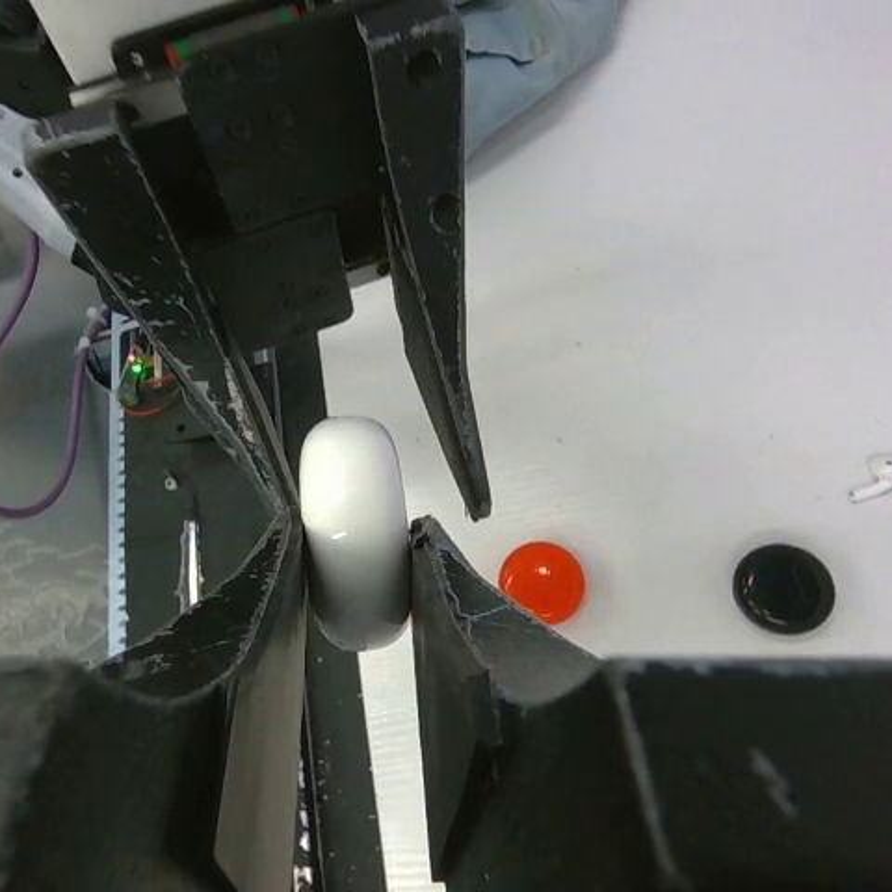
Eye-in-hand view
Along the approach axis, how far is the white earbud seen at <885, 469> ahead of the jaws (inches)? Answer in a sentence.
That'd be 6.4 in.

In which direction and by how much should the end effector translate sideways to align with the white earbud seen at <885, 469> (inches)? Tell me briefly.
Estimate: 11.4 in to the right.

